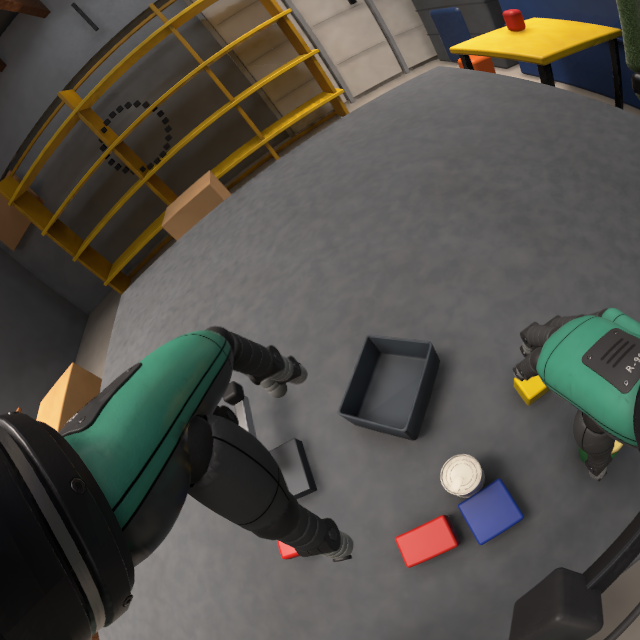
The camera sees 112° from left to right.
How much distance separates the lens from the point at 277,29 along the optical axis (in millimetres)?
2956

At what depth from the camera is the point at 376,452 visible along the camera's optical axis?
1.903 feet

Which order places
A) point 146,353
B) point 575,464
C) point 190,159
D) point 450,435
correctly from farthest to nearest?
point 190,159, point 146,353, point 450,435, point 575,464

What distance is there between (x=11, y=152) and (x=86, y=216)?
1.68 metres

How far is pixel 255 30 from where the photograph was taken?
250.1 cm

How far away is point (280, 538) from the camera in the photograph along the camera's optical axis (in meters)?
0.10

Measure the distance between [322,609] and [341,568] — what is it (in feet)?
0.32

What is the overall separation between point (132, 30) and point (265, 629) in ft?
15.93

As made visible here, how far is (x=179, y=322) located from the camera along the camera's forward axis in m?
1.25

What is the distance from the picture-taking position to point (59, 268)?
14.147 ft

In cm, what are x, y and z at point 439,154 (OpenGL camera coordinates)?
(41.2, 57.0, -98.0)

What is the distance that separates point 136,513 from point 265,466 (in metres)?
0.05

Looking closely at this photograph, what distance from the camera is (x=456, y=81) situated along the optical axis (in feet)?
4.15

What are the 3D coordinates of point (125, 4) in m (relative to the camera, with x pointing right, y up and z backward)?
(-2.389, 3.875, -2.150)

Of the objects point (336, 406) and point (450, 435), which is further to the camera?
point (336, 406)

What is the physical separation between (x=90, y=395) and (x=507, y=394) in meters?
1.83

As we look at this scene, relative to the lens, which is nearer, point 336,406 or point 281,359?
point 281,359

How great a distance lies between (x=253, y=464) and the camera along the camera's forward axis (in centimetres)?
9.4

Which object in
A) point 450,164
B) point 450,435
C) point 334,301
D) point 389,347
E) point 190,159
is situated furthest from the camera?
point 190,159

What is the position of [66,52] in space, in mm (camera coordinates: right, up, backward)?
(-3222, 3400, -2249)

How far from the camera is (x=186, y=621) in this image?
52.0 centimetres

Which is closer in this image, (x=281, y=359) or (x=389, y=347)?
(x=281, y=359)

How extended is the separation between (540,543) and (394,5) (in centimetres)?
540.7
